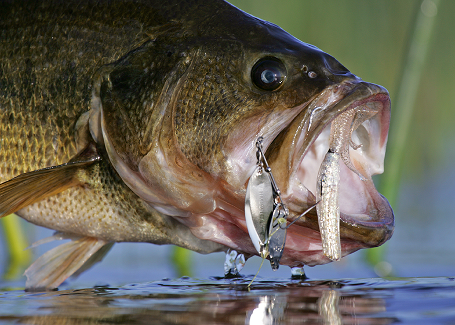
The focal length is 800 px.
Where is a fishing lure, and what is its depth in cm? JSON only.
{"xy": [266, 211], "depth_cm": 45.2}
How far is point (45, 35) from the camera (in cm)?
52.9
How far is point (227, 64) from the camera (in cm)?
47.8
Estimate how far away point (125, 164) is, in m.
0.495
